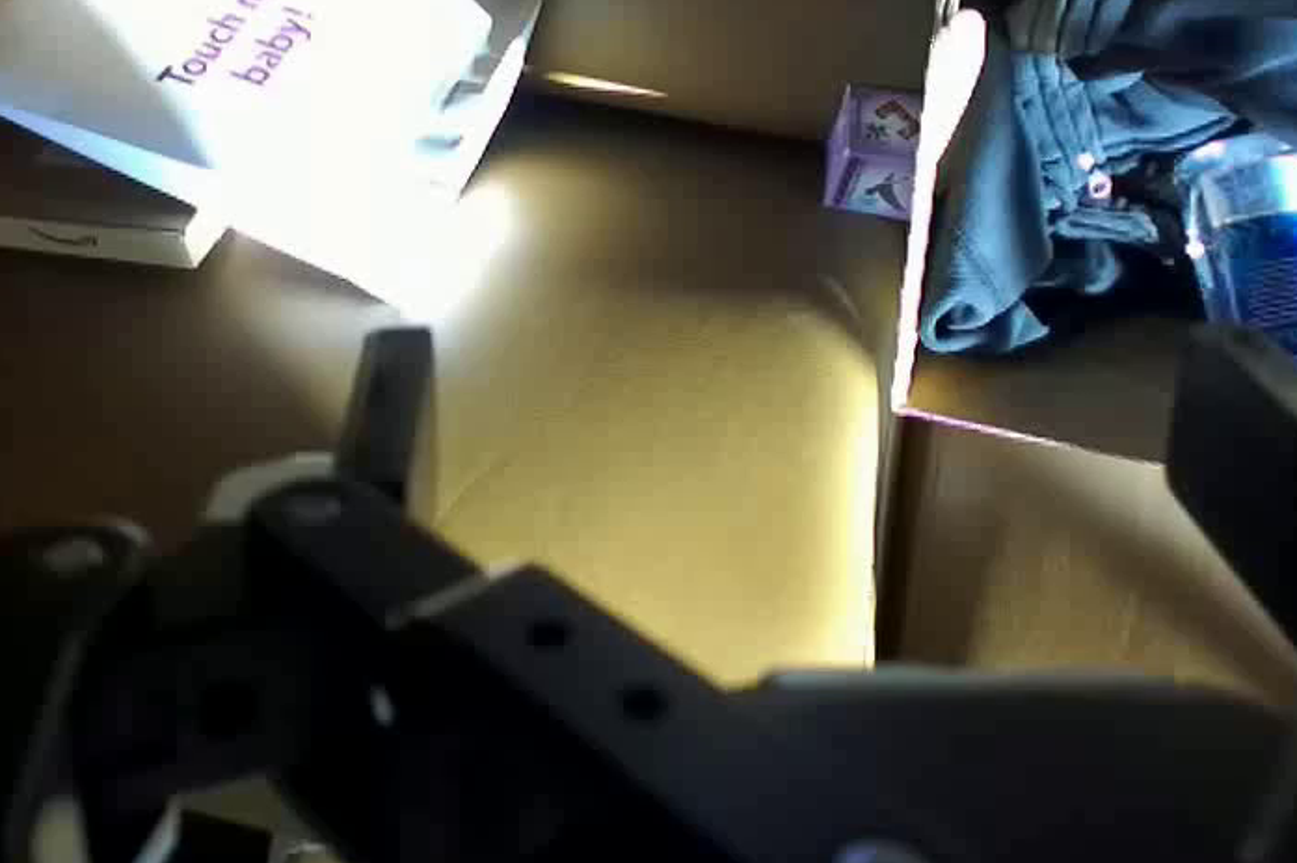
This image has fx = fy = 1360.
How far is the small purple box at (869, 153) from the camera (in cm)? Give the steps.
Real span: about 8.2 cm
Edge pixels: (863, 215), (877, 89)
Span in the image = sqrt((877 - 863)^2 + (215 - 89)^2) = 127 px
Distance from the camera = focal length * real span / span in the image = 1360 * 8.2 / 127 = 87.8 cm
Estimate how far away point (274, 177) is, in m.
0.769
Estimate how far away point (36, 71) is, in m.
0.790
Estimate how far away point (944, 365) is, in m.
0.741
